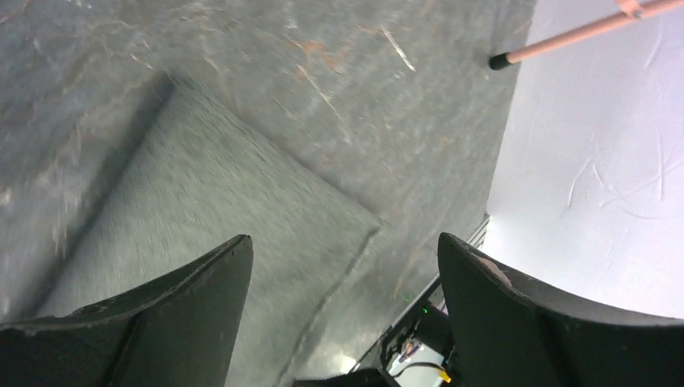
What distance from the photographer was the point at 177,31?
0.157 meters

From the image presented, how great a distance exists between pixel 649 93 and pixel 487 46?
0.914ft

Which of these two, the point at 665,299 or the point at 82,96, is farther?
the point at 665,299

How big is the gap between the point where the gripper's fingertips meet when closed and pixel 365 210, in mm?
199

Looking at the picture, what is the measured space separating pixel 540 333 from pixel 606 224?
0.702m

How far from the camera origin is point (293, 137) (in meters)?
0.237

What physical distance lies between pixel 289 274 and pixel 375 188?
0.120 m

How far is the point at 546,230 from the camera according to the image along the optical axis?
2.306 feet

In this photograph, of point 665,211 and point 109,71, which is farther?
point 665,211

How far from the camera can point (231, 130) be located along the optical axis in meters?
0.198

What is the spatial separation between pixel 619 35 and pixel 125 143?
25.06 inches

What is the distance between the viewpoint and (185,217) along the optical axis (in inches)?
7.69

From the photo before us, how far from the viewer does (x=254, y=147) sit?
21.5 cm

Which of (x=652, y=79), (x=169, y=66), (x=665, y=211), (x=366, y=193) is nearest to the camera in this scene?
(x=169, y=66)

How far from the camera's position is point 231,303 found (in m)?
0.119

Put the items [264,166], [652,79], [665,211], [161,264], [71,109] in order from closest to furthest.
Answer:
[71,109] < [161,264] < [264,166] < [652,79] < [665,211]

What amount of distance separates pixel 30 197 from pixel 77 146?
0.026 metres

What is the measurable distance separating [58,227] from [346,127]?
0.191 meters

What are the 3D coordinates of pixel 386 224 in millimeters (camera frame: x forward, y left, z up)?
(395, -44, -34)

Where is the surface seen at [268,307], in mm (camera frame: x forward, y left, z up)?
(282, 64, -91)

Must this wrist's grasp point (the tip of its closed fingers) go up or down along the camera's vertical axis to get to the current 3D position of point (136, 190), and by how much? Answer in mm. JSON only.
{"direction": "up", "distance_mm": 21}

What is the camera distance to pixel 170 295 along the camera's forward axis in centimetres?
8.2

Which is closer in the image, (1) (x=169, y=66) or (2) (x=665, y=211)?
(1) (x=169, y=66)

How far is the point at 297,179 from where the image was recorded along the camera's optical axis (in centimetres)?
25.4

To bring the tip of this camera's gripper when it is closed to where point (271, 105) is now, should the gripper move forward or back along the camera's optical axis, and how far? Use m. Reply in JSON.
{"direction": "forward", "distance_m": 0.064}

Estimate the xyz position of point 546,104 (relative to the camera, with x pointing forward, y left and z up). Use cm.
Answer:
(60.0, -34.5, 15.7)

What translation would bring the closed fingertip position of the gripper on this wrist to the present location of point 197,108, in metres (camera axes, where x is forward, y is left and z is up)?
(0.029, 0.075, 0.063)
